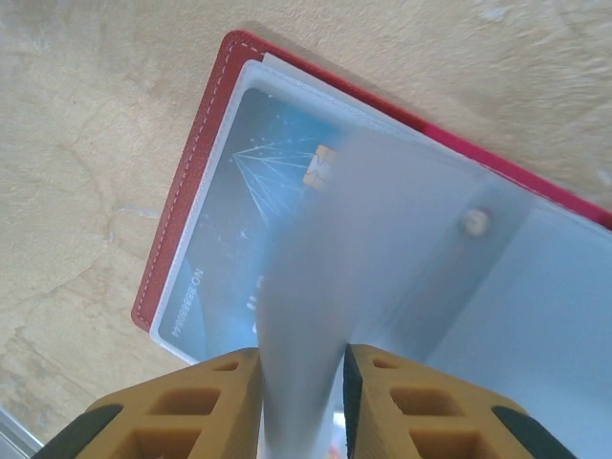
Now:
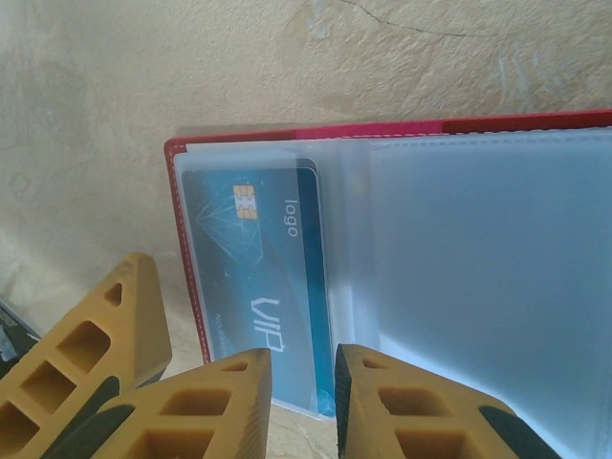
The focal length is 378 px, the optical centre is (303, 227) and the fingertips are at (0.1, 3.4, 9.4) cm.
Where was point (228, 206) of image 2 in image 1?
[296, 162]
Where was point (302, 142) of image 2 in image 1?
[433, 143]
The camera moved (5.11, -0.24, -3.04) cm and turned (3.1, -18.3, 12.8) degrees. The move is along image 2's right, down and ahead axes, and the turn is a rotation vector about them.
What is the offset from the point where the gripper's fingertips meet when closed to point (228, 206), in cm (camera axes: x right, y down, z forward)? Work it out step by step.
Same point in image 1: (296, 162)
Lens distortion: small
Without the rotation = (296, 162) rotated by (-3.1, 18.3, -12.8) degrees = (406, 170)
Parallax in x = 406 - 228 = 178 px
Pixels from centre = 406 - 303 = 103 px
Depth = (focal length × move right - pixels from centre × move ahead) / parallax = (378 × 5.11 - 103 × (-3.04)) / 178 = (1931.58 - (-313.12)) / 178 = 2244.7 / 178 = 12.6 cm
Right of the camera = (x - centre x) × depth / focal length = (228 - 303) × 12.6 / 378 = -2.5 cm
Down from the camera = (y - centre y) × depth / focal length = (206 - 227) × 12.6 / 378 = -0.7 cm
From the fingertips = (right, down, depth) - fingertips = (-2.5, -0.7, 12.6) - (0.1, 3.4, 9.4) = (-2.6, -4.1, 3.2) cm
Would the fingertips close on that exact spot? no
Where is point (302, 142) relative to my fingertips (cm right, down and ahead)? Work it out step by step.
Same point in image 1: (433, 143)
Lens distortion: small
Without the rotation = (433, 143) rotated by (-3.1, 18.3, -12.8) degrees = (561, 106)
Parallax in x = 561 - 302 = 259 px
Pixels from centre = 561 - 303 = 258 px
Depth = (focal length × move right - pixels from centre × move ahead) / parallax = (378 × 5.11 - 258 × (-3.04)) / 259 = (1931.58 - (-784.32)) / 259 = 2715.9 / 259 = 10.5 cm
Right of the camera = (x - centre x) × depth / focal length = (302 - 303) × 10.5 / 378 = 0.0 cm
Down from the camera = (y - centre y) × depth / focal length = (142 - 227) × 10.5 / 378 = -2.4 cm
From the fingertips = (right, down, depth) - fingertips = (0.0, -2.4, 10.5) - (0.1, 3.4, 9.4) = (-0.1, -5.8, 1.1) cm
Would the fingertips close on that exact spot? no
